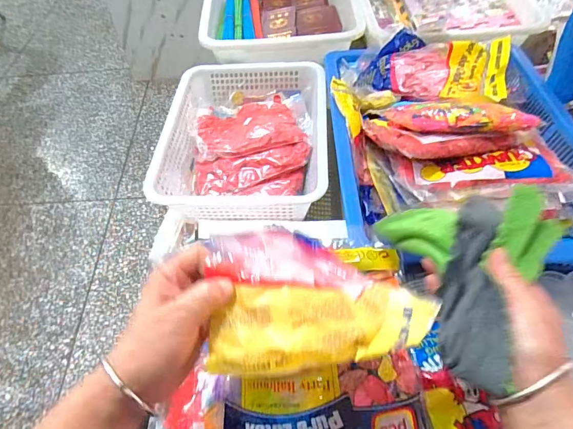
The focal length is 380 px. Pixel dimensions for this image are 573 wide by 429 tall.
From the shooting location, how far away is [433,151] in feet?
1.699

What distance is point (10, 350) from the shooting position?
106.4cm

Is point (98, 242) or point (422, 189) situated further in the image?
point (98, 242)

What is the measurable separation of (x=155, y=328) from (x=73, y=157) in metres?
1.605

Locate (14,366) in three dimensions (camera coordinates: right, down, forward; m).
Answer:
(-0.784, 0.439, 1.038)

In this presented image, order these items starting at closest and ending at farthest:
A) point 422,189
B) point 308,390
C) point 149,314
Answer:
point 149,314 < point 308,390 < point 422,189

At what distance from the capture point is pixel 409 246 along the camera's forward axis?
41.9 centimetres

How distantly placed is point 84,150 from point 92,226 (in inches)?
18.26

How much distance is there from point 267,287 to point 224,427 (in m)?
0.172

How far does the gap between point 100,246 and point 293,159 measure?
92.1 cm

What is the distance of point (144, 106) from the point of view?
5.868 feet

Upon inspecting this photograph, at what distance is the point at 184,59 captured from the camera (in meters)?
1.827

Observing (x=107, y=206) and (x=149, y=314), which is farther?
(x=107, y=206)

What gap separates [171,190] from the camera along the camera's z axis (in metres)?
0.661

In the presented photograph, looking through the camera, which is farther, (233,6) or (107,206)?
(107,206)

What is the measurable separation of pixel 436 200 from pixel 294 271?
0.293 meters

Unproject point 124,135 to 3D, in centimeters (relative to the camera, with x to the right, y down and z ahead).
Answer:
(-73.5, -35.9, 167.3)

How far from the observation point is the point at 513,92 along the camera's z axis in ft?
2.416

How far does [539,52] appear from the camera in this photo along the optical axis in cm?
86.7

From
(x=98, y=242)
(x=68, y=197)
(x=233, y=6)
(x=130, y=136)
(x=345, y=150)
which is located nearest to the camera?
(x=345, y=150)

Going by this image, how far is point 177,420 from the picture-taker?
37.9cm

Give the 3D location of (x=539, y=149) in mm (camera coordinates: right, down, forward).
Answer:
(334, -87, 549)

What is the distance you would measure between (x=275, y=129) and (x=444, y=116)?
0.313 meters
